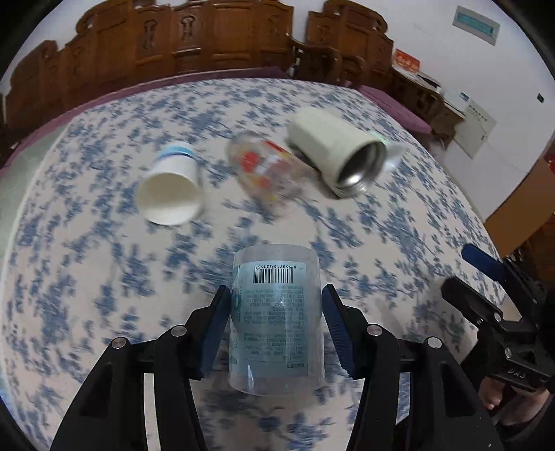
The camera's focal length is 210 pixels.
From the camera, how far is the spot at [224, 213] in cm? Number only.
23.3

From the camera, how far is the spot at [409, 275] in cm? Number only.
22.5

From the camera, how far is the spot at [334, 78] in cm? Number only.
63.2

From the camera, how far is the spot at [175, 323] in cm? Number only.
16.1

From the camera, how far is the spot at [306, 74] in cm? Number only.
78.6

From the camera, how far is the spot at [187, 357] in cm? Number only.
6.6

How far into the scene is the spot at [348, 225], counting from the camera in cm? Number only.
25.1

